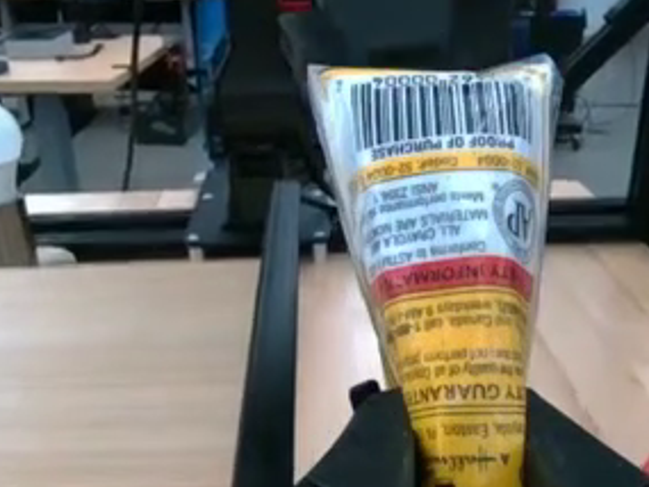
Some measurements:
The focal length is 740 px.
Prompt: The surface at column 306, row 417 or the surface at column 506, row 205: which one is nearer the camera? Return JSON.
Response: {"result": "surface at column 506, row 205"}

Prompt: I'd like the distance from the camera to the surface at column 568, row 85. (Unit: centimeters) Return JSON.
Response: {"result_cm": 63}

Prompt: Need depth of the surface at column 304, row 344 from the camera. (Unit: centimeters) Return JSON.
Response: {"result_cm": 53}

Prompt: In the actual world, the surface at column 579, row 410 is how far from the surface at column 304, row 344 (centimeters)? Return JSON.
Response: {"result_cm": 20}

